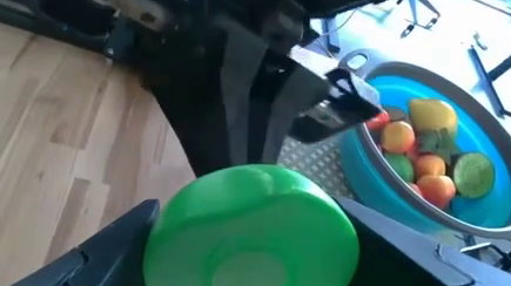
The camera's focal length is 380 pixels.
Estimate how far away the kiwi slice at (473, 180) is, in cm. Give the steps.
Real size: about 4.7 cm
Opposite edges: (473, 152), (473, 198)
Apparent size = 198 - 152 = 46 px
Distance = focal length * real size / apparent size = 380 * 4.7 / 46 = 38.8 cm
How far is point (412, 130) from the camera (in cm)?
37.1
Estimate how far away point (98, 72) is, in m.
0.570
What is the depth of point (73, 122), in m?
0.508
